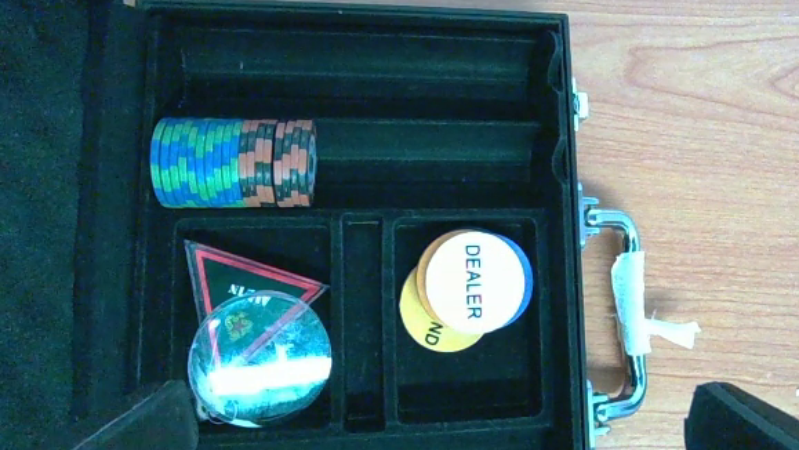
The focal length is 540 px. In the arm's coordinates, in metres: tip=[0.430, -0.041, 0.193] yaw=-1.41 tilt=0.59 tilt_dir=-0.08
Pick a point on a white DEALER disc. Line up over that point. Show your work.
White DEALER disc: pixel (474, 278)
Spot straight below the gripper: (387, 339)
Error right in the image: about 0.039 m
Error up in the image: about 0.029 m
Image right, in the arm's axes = (cos(yaw), sin(yaw)) = (cos(-1.41), sin(-1.41)) = (0.160, -0.987)
Image up, in the arm's axes = (-sin(yaw), cos(yaw)) = (0.987, 0.160)
Move = error right * image right + error up * image up = 0.039 * (0.160, -0.987) + 0.029 * (0.987, 0.160) = (0.035, -0.034) m
Target = tip + move = (0.430, -0.041) + (0.035, -0.034) = (0.465, -0.075) m
Distance to move = sqrt(0.035^2 + (-0.034)^2) = 0.049 m
Lined up before moving (within 0.02 m)? 0.049 >= 0.02, so no
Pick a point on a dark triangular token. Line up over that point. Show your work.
Dark triangular token: pixel (249, 278)
Spot straight below the gripper: (387, 339)
Error right in the image: about -0.064 m
Error up in the image: about 0.029 m
Image right, in the arm's axes = (cos(yaw), sin(yaw)) = (cos(-1.41), sin(-1.41)) = (0.160, -0.987)
Image up, in the arm's axes = (-sin(yaw), cos(yaw)) = (0.987, 0.160)
Move = error right * image right + error up * image up = -0.064 * (0.160, -0.987) + 0.029 * (0.987, 0.160) = (0.018, 0.068) m
Target = tip + move = (0.430, -0.041) + (0.018, 0.068) = (0.448, 0.027) m
Distance to move = sqrt(0.018^2 + 0.068^2) = 0.070 m
Lined up before moving (within 0.02 m)? 0.070 >= 0.02, so no
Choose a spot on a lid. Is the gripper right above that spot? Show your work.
Lid: pixel (55, 163)
Spot straight below the gripper: (387, 339)
Error right in the image: about -0.135 m
Error up in the image: about 0.074 m
Image right, in the arm's axes = (cos(yaw), sin(yaw)) = (cos(-1.41), sin(-1.41)) = (0.160, -0.987)
Image up, in the arm's axes = (-sin(yaw), cos(yaw)) = (0.987, 0.160)
Move = error right * image right + error up * image up = -0.135 * (0.160, -0.987) + 0.074 * (0.987, 0.160) = (0.051, 0.145) m
Target = tip + move = (0.430, -0.041) + (0.051, 0.145) = (0.481, 0.104) m
Distance to move = sqrt(0.051^2 + 0.145^2) = 0.154 m
Lined up (within 0.02 m)? 0.154 >= 0.02, so no
